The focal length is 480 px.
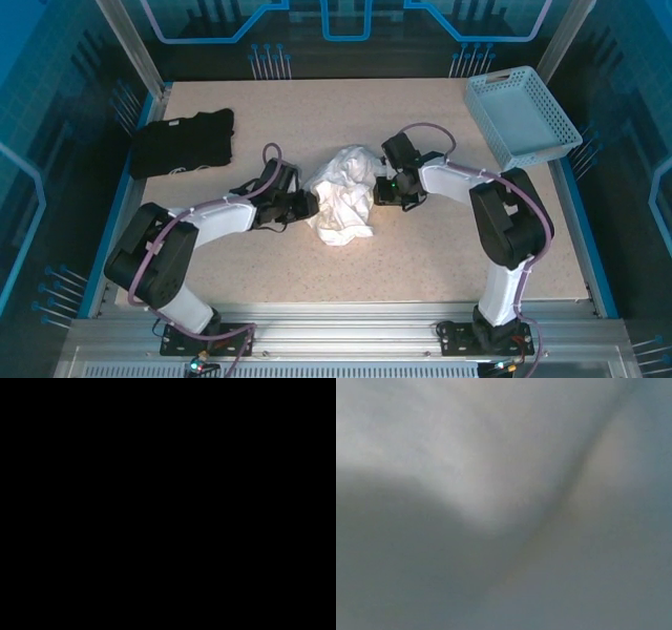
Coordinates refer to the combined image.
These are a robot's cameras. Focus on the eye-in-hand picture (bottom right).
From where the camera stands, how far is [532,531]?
0.087 m

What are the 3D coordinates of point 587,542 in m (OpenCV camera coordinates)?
(0.015, 0.007, 0.086)

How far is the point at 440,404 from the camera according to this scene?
0.089 m

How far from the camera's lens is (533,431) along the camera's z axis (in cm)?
8.7

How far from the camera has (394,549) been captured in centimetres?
8.9

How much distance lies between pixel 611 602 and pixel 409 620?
0.125 feet

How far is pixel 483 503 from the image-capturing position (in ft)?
0.284

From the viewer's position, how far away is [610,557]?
0.086m

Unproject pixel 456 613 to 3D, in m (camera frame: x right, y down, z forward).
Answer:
(-0.009, 0.021, 0.089)

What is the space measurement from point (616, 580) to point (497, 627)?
0.077ft

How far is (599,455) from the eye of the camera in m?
0.085

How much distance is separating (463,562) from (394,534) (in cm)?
1.4

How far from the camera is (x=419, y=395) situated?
90 mm

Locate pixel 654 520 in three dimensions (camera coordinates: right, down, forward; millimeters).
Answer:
(26, 3, 84)

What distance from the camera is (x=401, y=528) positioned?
89 millimetres

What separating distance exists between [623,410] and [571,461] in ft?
0.040
